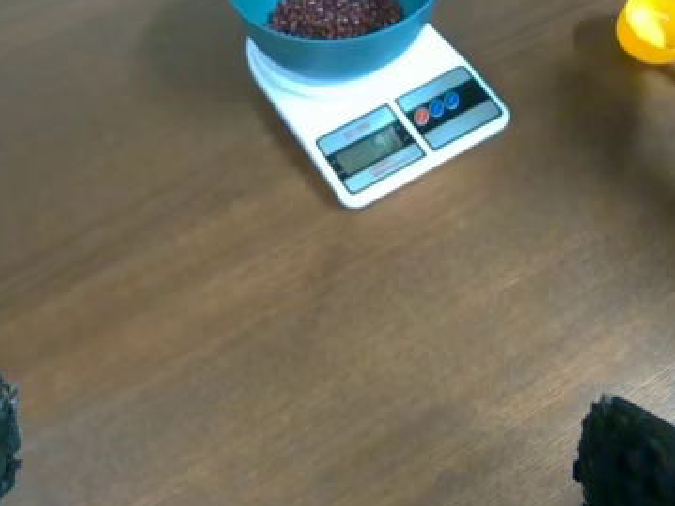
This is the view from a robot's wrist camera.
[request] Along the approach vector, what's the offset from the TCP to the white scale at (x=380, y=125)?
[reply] 15 in
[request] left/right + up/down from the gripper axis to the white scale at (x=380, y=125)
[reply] 2 in to the right, 3 in down
